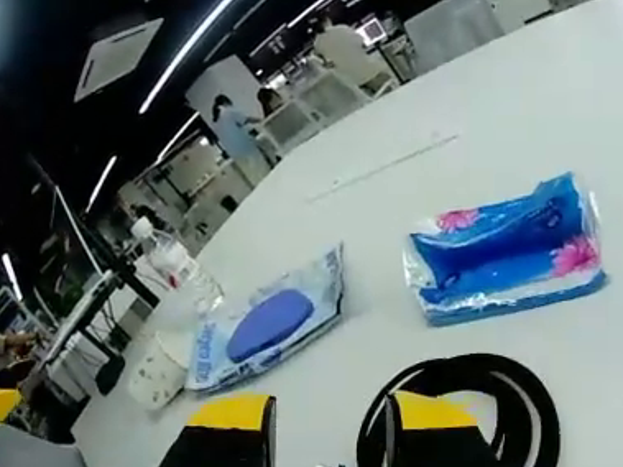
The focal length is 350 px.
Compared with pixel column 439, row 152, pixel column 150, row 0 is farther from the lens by 2195 mm.
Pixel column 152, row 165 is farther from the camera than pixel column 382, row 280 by 5110 mm.
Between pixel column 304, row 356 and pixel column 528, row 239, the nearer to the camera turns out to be pixel column 528, row 239.
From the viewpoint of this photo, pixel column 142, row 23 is 2773 mm away.
